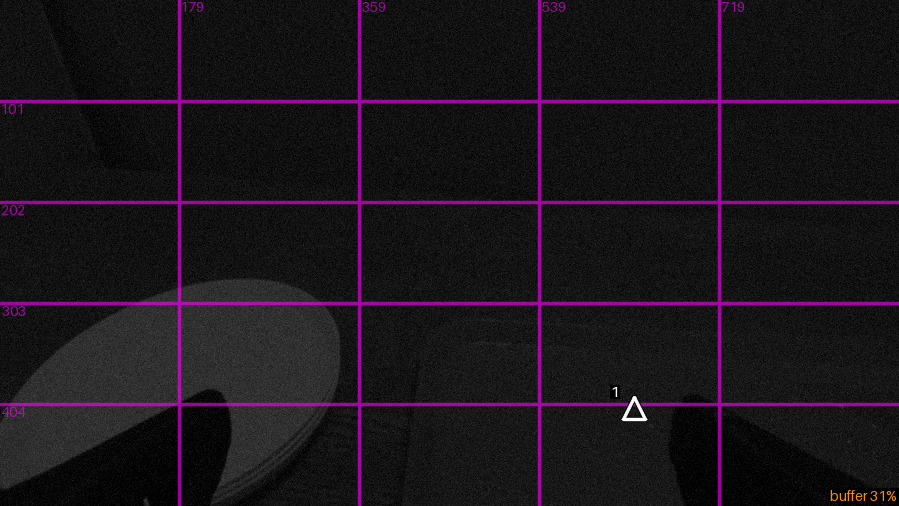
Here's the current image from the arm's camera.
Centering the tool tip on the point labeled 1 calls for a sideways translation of 12.4 cm to the right.
